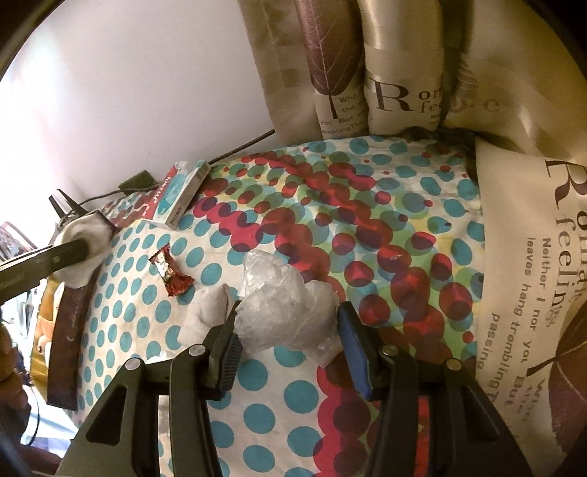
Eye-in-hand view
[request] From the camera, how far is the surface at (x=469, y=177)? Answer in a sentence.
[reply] From where the picture was taken, the surface at (x=469, y=177) is about 18 centimeters away.
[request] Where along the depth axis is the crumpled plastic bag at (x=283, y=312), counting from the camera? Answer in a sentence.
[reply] The distance between the lens and the crumpled plastic bag at (x=283, y=312) is 10 centimeters.
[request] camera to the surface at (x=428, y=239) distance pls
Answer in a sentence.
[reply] From the lens, the surface at (x=428, y=239) is about 16 centimeters away.
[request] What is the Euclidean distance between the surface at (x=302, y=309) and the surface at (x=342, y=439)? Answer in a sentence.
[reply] The surface at (x=302, y=309) and the surface at (x=342, y=439) are 10 centimeters apart.
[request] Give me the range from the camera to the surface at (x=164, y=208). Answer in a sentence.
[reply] Relative to the camera, the surface at (x=164, y=208) sits at a depth of 25 centimeters.
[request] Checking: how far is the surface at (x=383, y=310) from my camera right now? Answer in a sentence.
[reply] The distance between the lens and the surface at (x=383, y=310) is 14 centimeters.
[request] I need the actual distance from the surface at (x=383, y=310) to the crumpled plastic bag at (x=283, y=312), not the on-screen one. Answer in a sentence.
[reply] The surface at (x=383, y=310) and the crumpled plastic bag at (x=283, y=312) sit about 8 centimeters from each other.
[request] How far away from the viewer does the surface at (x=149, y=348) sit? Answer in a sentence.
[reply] The camera is separated from the surface at (x=149, y=348) by 17 centimeters.
